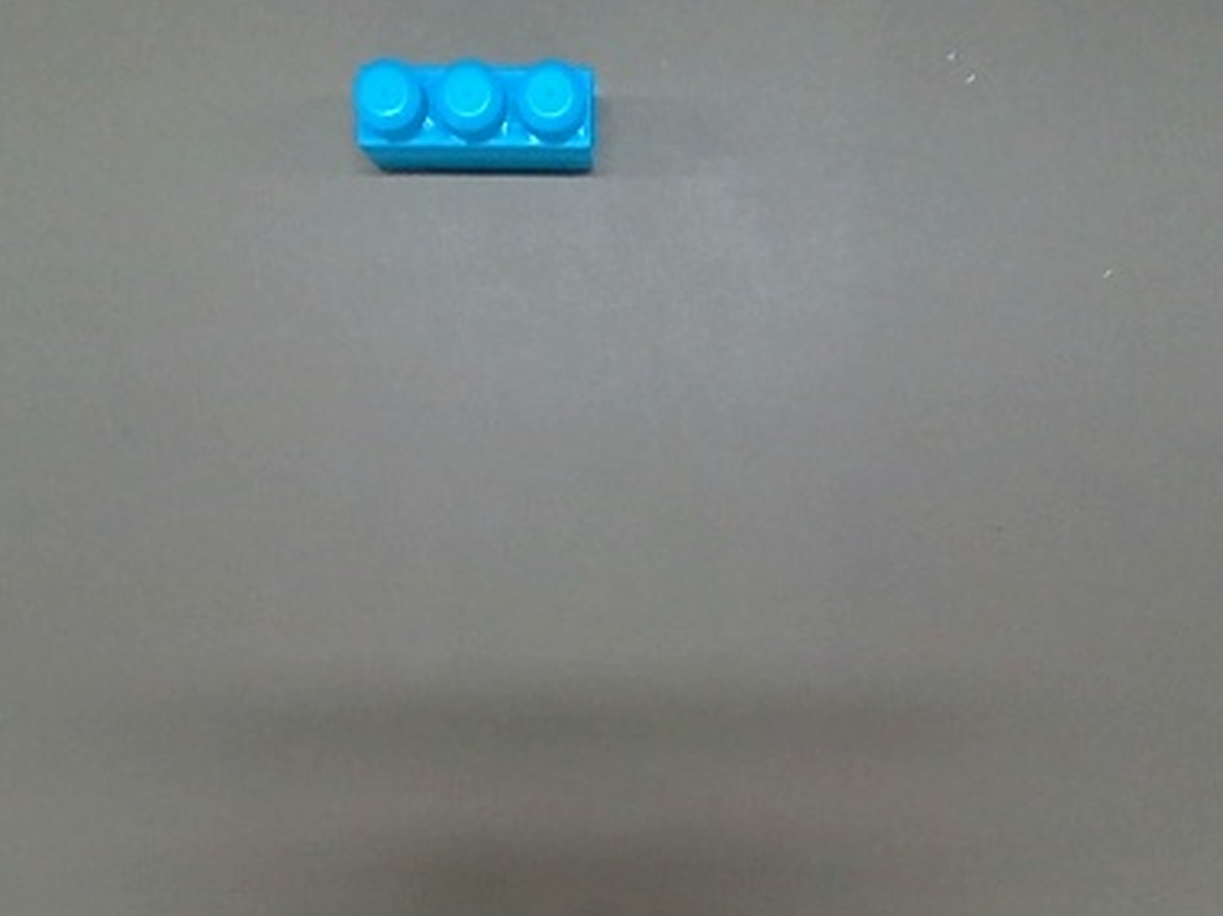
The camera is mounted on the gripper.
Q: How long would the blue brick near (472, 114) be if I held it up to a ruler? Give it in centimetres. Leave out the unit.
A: 9.2
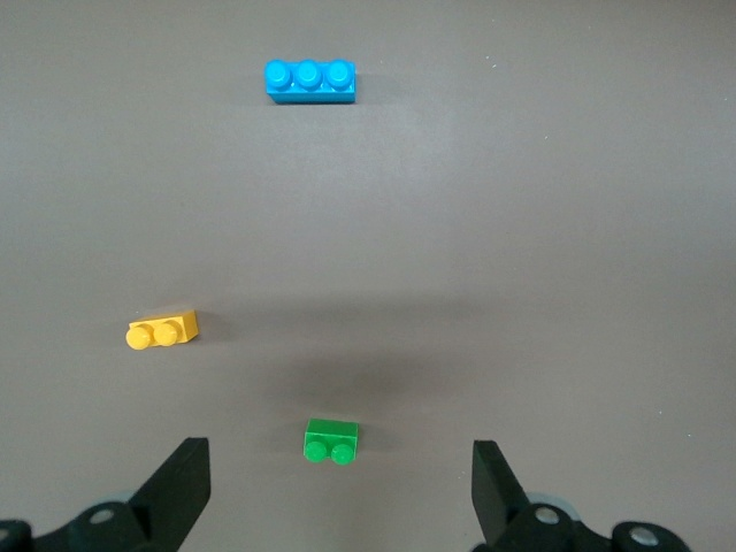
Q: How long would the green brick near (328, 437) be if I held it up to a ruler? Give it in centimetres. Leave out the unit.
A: 6.2
